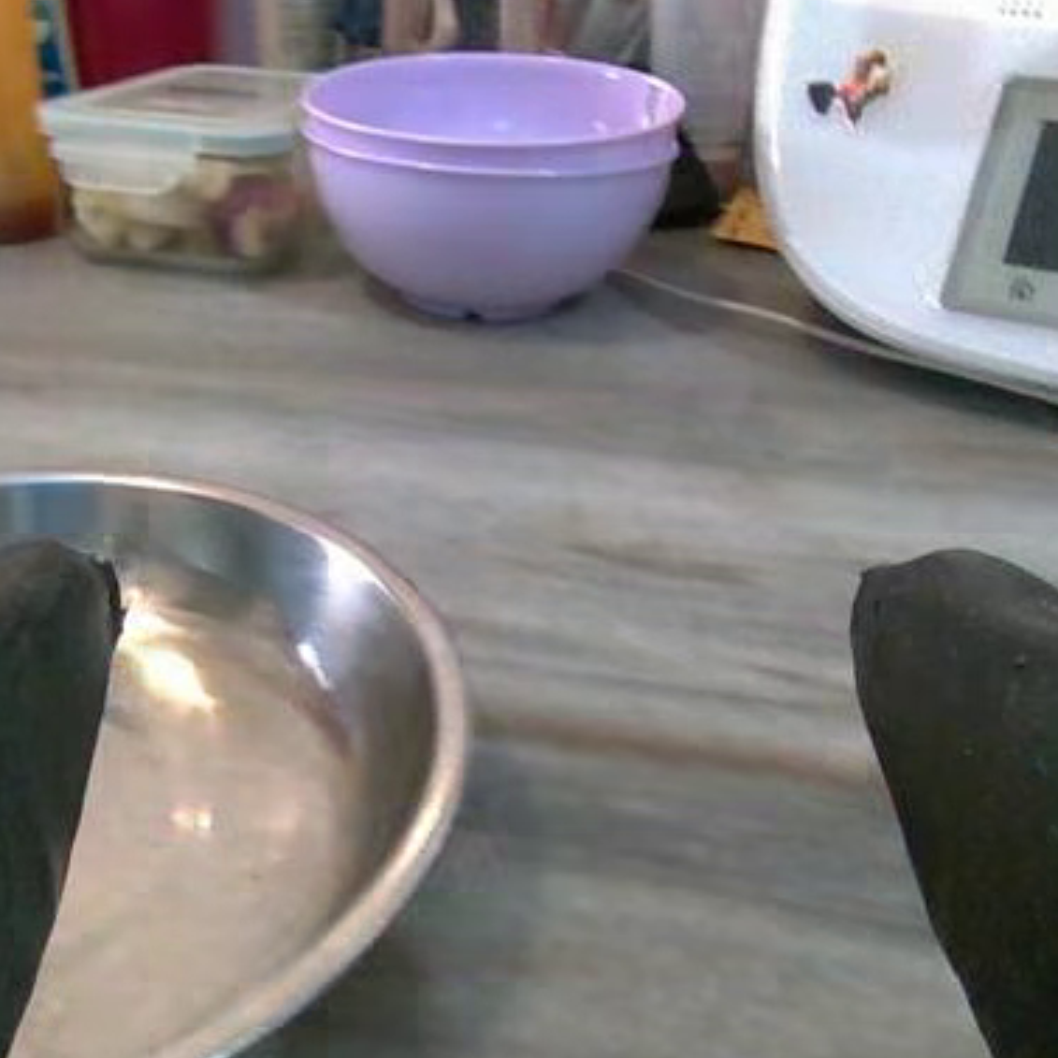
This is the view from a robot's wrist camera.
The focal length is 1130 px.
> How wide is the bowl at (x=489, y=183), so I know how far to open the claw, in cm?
Approximately 12.7 centimeters.
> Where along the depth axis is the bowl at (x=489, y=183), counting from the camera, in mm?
Approximately 375 millimeters.
